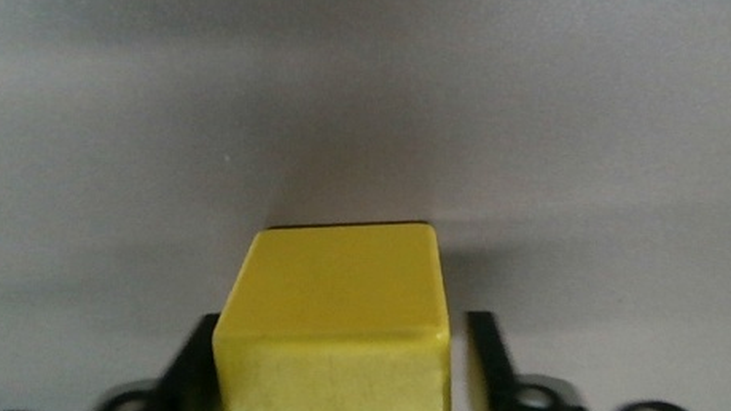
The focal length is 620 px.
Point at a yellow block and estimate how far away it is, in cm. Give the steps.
Location: (330, 336)
Edge pixels: (217, 364), (448, 358)
Apparent size = √((448 - 217)² + (364 - 358)²) = 231 px
Actual size ≈ 4.7 cm
Depth = focal length × actual size / apparent size = 620 × 4.7 / 231 = 12.6 cm
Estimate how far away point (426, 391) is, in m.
0.12
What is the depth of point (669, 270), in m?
0.17
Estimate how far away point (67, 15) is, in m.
0.15
